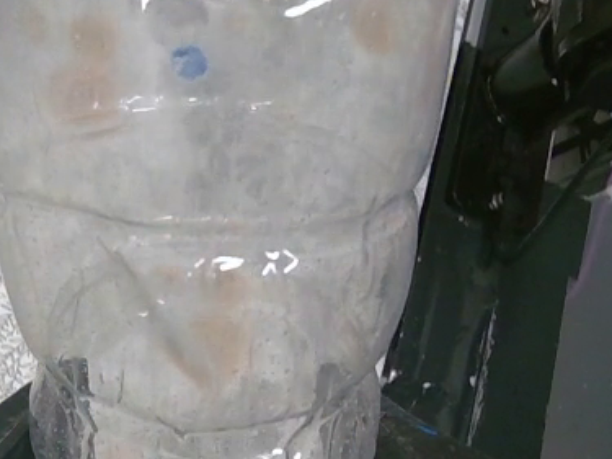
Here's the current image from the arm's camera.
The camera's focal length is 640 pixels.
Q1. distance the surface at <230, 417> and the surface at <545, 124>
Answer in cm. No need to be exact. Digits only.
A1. 44

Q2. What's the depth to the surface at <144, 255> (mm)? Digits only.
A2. 108

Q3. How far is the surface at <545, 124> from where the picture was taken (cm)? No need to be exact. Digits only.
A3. 49

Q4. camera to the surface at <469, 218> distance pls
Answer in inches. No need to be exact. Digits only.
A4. 18

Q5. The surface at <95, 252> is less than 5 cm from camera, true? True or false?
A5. false

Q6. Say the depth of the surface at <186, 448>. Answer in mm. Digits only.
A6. 104

